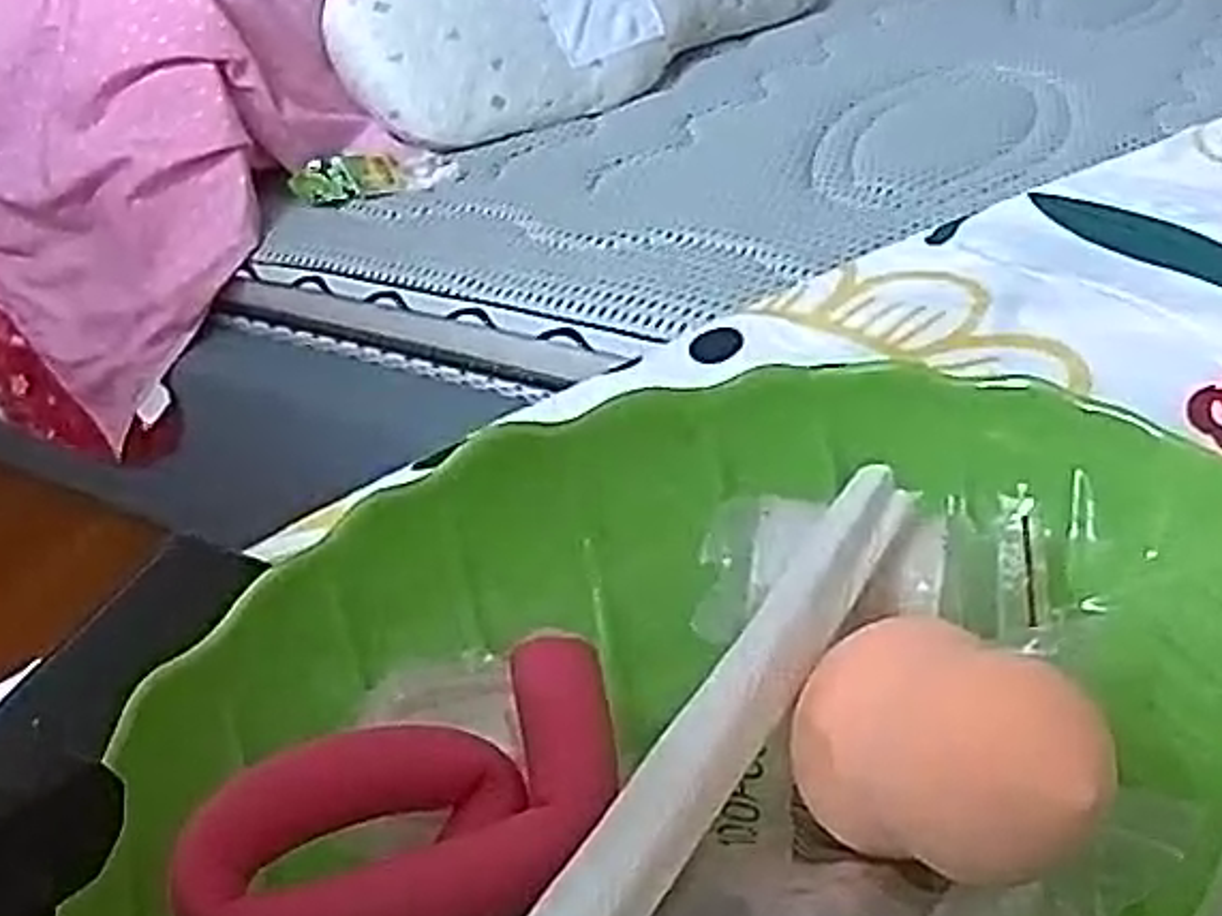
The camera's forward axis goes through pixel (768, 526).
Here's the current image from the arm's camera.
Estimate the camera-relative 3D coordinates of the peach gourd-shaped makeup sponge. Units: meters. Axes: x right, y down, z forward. 0.024, 0.022, 0.180
